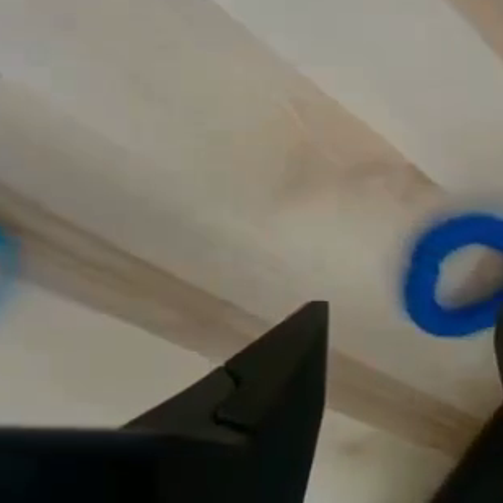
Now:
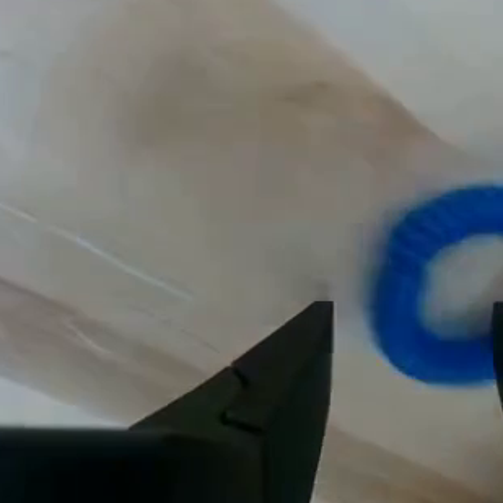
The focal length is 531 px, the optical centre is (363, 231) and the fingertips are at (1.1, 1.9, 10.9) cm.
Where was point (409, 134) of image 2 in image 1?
[425, 187]
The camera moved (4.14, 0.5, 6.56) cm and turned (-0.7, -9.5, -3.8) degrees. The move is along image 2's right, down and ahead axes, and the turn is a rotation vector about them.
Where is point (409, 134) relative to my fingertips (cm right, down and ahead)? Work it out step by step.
In image 1: (425, 187)
Lens distortion: small
Corrected for the turn = (425, 187) rotated by (0.7, 9.5, 3.8) degrees = (520, 186)
Disparity in x = 520 − 409 = 111 px
Pixels from centre = 520 − 363 = 157 px
Depth = (focal length × move right − pixels from centre × move ahead) / disparity = (531 × 4.14 − 157 × 6.56) / 111 = (2198.34 − 1029.92) / 111 = 1168.42 / 111 = 10.5 cm
Right of the camera = (x − centre x) × depth / focal length = (409 − 363) × 10.5 / 531 = 0.9 cm
Down from the camera = (y − centre y) × depth / focal length = (134 − 231) × 10.5 / 531 = -1.9 cm
Offset = (right, down, depth) − fingertips = (0.9, -1.9, 10.5) − (1.1, 1.9, 10.9) = (-0.2, -3.8, -0.4) cm
Would the fingertips close on that exact spot? no
